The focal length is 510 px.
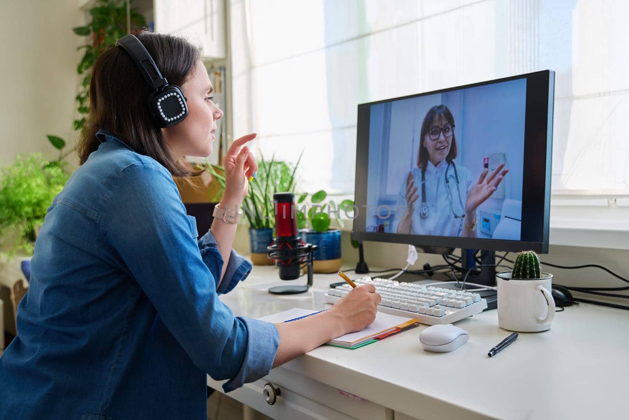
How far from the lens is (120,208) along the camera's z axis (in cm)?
70

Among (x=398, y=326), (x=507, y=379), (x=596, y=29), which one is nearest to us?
(x=507, y=379)

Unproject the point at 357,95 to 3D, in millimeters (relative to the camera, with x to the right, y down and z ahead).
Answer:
(160, -428, 1909)

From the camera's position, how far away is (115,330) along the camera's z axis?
0.75 meters

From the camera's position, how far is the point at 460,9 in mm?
1521

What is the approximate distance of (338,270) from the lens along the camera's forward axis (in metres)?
1.64

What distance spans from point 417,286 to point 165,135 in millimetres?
614

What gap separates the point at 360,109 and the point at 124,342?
35.2 inches

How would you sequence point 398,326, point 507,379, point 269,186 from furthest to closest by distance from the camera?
point 269,186 > point 398,326 > point 507,379

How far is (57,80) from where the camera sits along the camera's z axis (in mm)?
3420

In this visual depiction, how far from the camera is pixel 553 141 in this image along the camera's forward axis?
1305mm

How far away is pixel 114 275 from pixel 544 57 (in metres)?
1.15

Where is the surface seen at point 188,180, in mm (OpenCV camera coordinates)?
(-323, -75, 1306)

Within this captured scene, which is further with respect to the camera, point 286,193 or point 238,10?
point 238,10

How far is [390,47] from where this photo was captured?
175 cm

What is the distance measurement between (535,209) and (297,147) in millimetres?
1340

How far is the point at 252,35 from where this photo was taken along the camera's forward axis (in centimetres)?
242

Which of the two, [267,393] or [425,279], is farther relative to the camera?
[425,279]

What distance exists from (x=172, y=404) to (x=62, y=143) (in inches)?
117

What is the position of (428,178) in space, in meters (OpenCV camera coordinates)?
(0.27, -0.08, 1.22)

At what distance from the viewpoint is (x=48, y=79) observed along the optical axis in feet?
11.1

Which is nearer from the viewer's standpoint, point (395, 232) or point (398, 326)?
point (398, 326)

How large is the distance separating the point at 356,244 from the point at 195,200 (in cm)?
107
